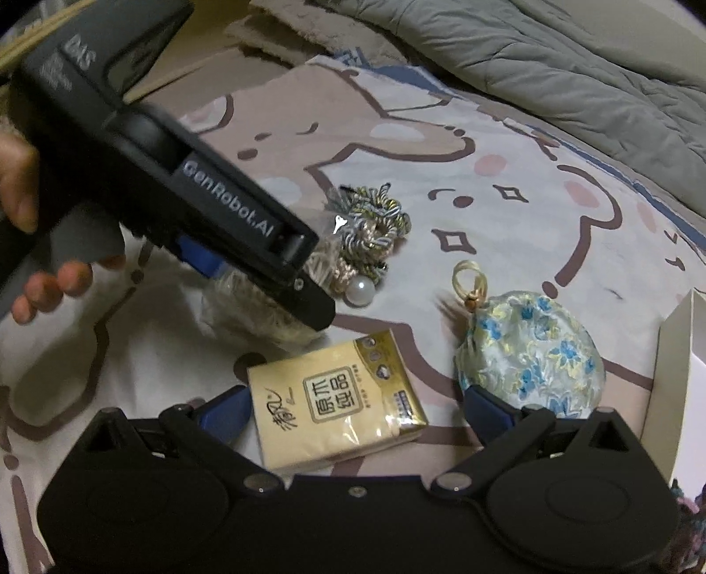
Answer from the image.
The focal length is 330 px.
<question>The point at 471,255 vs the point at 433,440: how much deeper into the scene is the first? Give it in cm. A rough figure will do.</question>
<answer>My estimate is 8 cm.</answer>
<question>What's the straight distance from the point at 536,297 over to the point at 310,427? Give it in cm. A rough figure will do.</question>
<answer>About 13 cm.</answer>
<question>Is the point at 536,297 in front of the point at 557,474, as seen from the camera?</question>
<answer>no</answer>
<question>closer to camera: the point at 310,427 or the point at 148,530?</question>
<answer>It looks like the point at 148,530 is nearer.</answer>
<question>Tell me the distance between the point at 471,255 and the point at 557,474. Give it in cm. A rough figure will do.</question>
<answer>I get 20 cm.</answer>
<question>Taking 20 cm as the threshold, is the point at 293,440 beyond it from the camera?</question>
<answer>no</answer>
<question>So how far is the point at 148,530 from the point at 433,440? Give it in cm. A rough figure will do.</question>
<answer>Around 14 cm.</answer>
